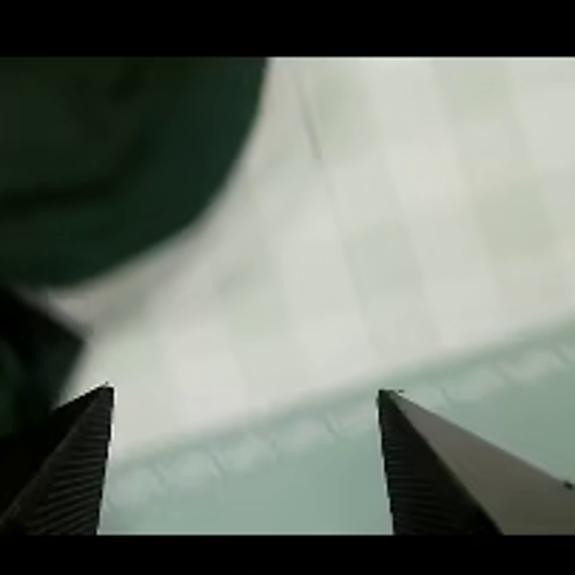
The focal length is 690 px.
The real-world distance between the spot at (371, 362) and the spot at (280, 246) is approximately 8.3 cm.
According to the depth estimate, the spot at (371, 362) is 38.4 cm from the camera.
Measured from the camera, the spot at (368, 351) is 38.4 cm away.
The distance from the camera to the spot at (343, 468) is 38.4 cm.
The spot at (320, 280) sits 38.4 cm from the camera.
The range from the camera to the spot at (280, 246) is 38.3 cm.
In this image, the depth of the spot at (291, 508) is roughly 38.4 cm.
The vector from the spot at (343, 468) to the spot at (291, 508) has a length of 3.7 cm.
